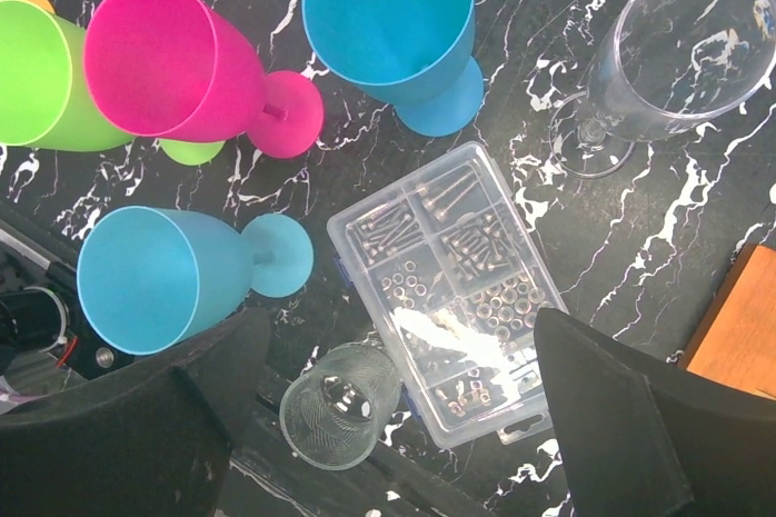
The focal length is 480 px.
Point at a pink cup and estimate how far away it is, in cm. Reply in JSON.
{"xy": [181, 86], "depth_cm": 32.5}
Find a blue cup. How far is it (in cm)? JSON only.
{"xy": [171, 269], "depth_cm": 33.1}
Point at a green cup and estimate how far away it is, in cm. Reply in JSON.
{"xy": [21, 89], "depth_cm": 30.5}
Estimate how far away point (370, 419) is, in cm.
42.1
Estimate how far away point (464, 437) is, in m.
0.368
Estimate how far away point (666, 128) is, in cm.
19.3
